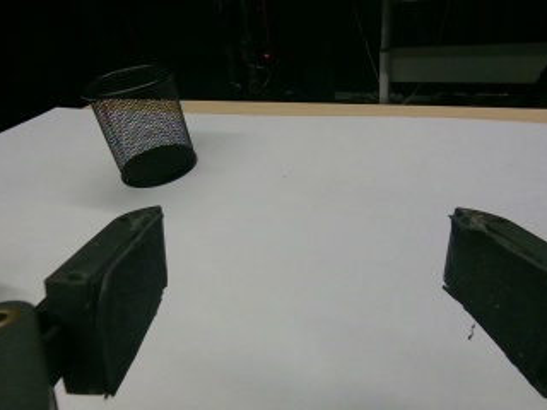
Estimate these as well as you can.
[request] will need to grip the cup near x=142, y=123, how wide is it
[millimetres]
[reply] 73mm
